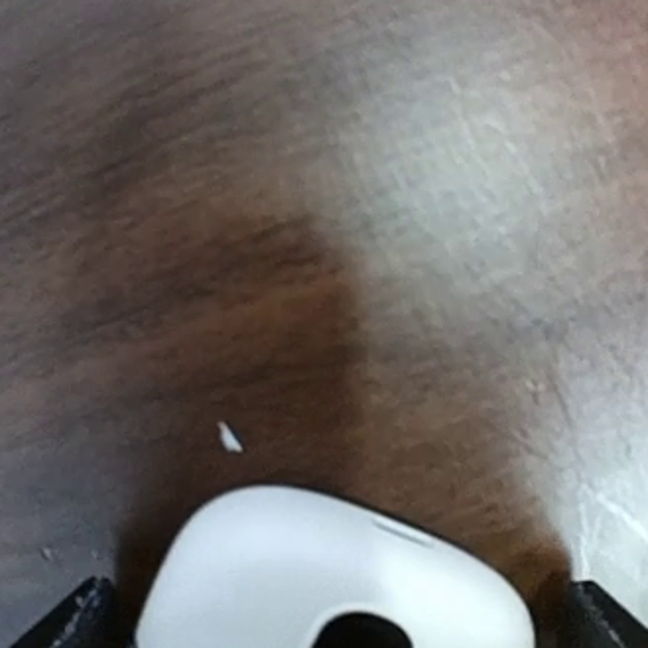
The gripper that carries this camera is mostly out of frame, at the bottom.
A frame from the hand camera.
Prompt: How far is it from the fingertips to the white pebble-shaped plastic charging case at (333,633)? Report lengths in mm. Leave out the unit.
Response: 22

